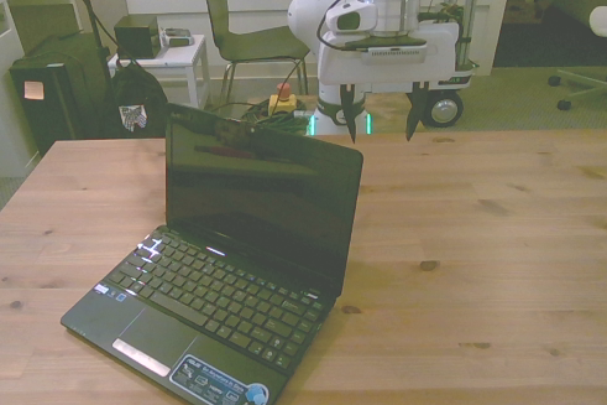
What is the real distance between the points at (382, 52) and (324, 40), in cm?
8.5
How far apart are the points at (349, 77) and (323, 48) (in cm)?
5.8
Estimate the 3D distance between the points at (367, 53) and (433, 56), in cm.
9.2
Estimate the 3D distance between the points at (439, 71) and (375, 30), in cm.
11.9
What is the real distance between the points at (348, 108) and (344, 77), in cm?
5.2
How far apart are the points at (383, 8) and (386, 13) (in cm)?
0.7
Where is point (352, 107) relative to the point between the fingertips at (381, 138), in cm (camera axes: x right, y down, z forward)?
-5.1, -4.5, -3.3
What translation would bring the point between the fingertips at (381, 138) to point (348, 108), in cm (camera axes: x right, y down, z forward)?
-5.8, -4.3, -3.2
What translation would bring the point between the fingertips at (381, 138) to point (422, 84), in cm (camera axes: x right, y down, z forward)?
4.8, -7.4, -5.5
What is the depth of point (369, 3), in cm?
64.5
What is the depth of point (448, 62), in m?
0.69
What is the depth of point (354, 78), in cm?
70.7
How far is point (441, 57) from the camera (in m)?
0.69
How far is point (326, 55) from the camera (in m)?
0.69
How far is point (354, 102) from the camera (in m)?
0.73
